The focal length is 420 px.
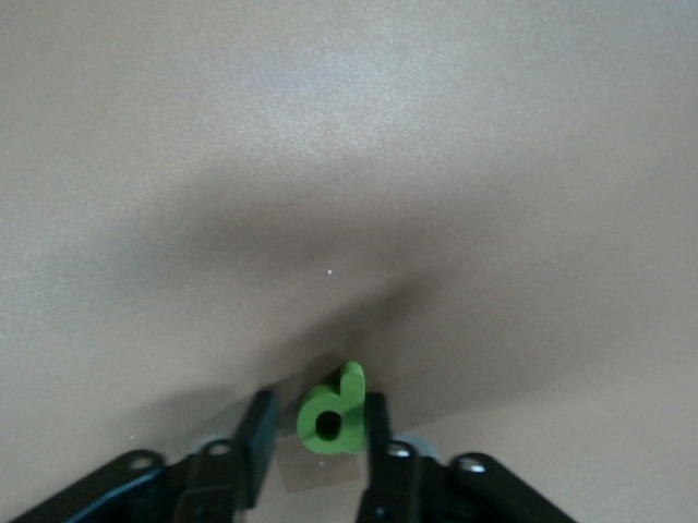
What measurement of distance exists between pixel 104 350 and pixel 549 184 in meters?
0.170

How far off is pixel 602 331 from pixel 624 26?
0.104m

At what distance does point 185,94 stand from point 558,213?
0.133 m

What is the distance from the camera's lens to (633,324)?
15.4cm

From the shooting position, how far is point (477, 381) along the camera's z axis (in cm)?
15.8

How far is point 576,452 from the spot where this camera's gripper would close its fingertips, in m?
0.100

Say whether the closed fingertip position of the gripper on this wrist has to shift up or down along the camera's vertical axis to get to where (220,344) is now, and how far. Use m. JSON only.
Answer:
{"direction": "up", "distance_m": 0.030}

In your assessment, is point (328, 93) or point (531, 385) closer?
point (328, 93)

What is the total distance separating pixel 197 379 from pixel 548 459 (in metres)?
0.139

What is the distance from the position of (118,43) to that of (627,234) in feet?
0.603

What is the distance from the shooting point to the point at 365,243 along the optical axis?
14.8 centimetres

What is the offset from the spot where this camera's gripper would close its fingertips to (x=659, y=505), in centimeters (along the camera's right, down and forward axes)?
(13.5, 3.8, 0.5)

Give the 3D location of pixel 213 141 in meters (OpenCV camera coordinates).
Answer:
(-0.046, -0.041, 0.141)

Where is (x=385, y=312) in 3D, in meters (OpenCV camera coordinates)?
(0.012, 0.018, 0.153)

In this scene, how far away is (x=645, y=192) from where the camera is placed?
0.145 m

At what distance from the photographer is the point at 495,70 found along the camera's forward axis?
0.137 metres

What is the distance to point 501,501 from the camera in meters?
0.095

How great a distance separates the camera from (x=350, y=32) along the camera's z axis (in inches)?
5.30

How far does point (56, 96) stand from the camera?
0.138m

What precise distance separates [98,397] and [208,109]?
0.375 ft

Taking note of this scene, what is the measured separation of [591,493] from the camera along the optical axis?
6.60 inches

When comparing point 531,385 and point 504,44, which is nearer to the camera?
point 504,44

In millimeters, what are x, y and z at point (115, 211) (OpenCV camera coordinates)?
(-82, -18, 145)

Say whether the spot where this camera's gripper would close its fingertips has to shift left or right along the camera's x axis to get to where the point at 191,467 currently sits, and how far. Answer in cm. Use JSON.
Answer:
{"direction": "left", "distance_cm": 3.3}
